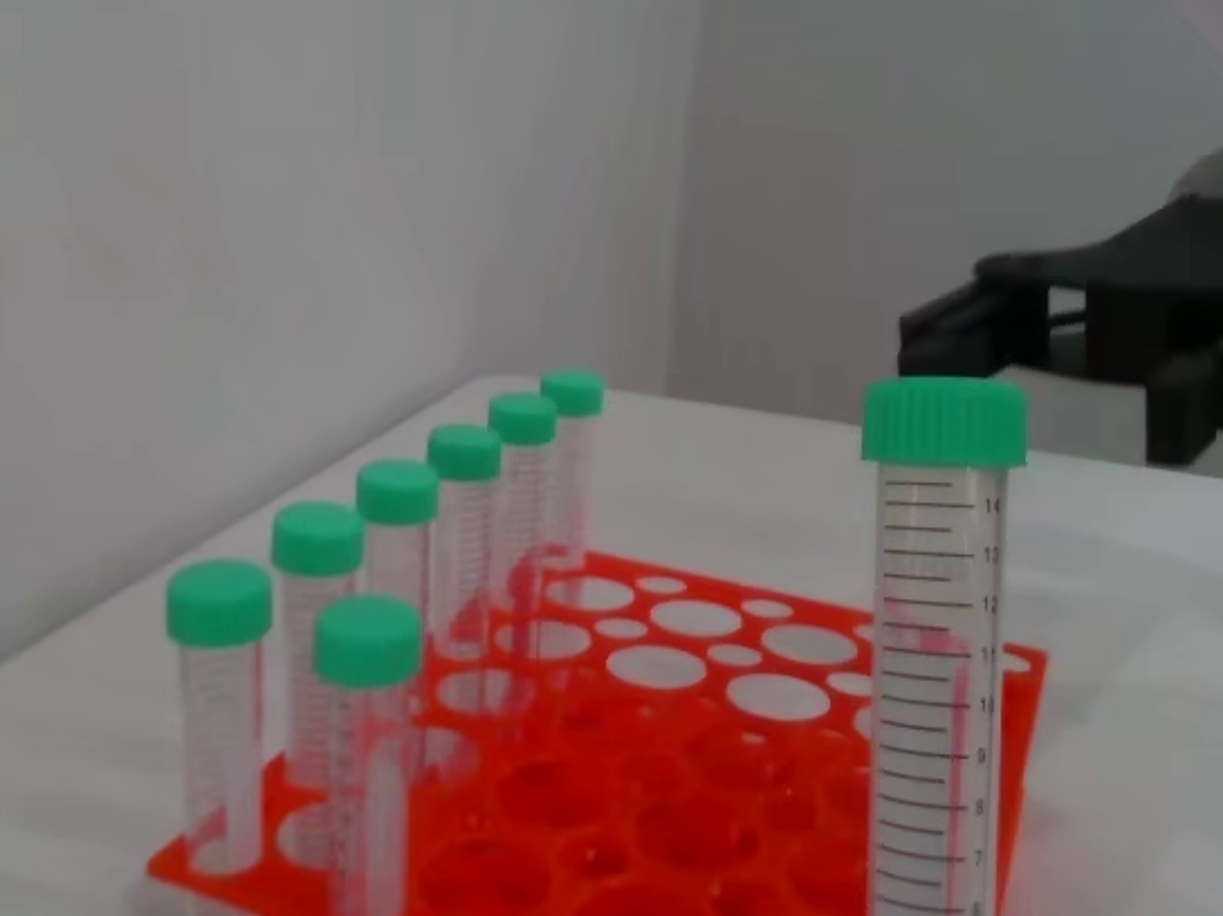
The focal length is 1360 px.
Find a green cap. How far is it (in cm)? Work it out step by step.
Pixel: (364, 636)
Edges: (315, 642), (420, 642)
Apparent size = 420 - 315 = 105 px
Real size ≈ 2.0 cm
Distance = focal length × real size / apparent size = 1360 × 2.0 / 105 = 25.9 cm
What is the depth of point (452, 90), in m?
0.75
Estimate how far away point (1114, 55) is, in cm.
104.3
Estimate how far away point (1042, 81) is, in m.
1.07
